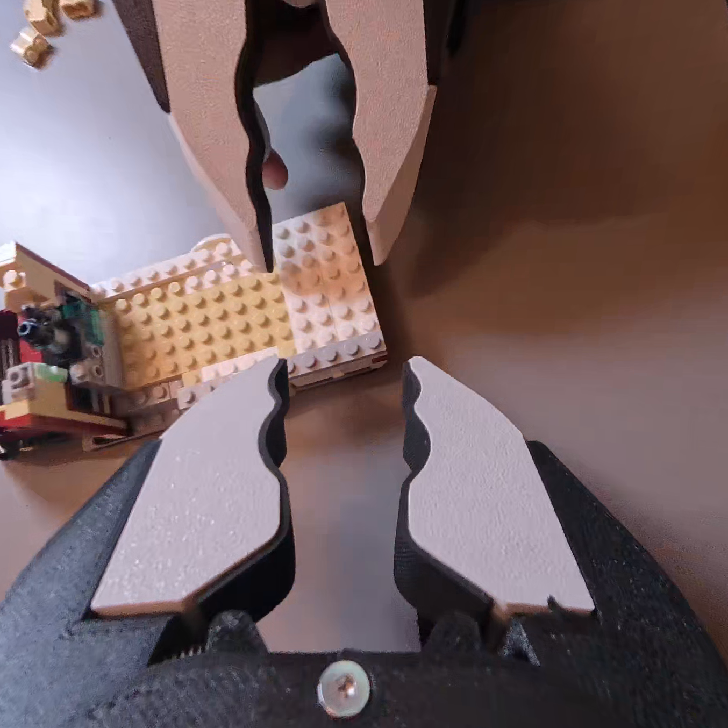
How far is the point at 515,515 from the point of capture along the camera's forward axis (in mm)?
76

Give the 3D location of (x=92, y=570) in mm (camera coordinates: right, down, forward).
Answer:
(-42, 32, 62)

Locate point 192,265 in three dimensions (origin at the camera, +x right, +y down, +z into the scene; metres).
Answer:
(-0.071, -0.040, 0.178)

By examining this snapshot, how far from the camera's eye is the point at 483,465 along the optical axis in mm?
87

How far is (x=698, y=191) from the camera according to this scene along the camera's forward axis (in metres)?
0.185

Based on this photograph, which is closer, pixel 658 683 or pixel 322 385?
pixel 658 683

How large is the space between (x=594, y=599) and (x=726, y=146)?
207mm

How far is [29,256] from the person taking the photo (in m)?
0.151

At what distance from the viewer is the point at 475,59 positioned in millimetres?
212

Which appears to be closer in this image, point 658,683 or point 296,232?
point 658,683

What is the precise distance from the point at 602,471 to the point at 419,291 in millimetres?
99

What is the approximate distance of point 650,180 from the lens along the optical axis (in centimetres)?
18.8

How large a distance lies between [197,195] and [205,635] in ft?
0.662

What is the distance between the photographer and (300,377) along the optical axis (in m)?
0.160

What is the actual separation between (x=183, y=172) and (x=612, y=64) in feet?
0.658

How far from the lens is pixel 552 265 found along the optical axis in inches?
7.23

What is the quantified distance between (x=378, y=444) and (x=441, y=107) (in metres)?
0.156

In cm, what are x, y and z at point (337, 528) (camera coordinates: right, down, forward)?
(-1.1, 6.6, 16.6)

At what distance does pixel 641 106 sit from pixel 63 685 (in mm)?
259

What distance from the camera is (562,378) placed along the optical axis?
6.77 inches
